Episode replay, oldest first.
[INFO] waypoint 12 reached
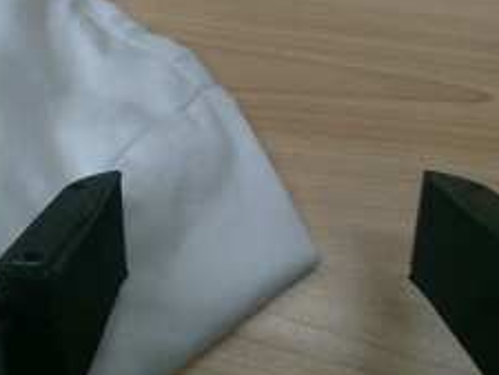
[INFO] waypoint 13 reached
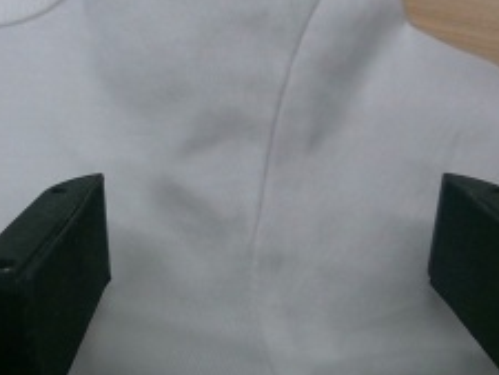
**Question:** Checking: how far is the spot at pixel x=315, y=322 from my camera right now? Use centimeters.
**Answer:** around 10.6 cm

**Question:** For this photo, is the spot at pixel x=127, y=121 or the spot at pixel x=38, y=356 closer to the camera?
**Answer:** the spot at pixel x=38, y=356

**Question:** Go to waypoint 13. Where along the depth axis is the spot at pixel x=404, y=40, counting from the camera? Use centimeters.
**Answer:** around 14.0 cm

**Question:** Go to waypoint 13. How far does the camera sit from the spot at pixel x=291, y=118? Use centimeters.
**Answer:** around 11.2 cm

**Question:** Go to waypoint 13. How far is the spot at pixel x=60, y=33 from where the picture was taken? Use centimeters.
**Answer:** around 13.6 cm

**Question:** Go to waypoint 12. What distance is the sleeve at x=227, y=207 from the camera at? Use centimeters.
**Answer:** around 11.9 cm

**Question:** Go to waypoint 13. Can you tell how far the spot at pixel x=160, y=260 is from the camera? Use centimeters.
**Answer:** around 9.9 cm

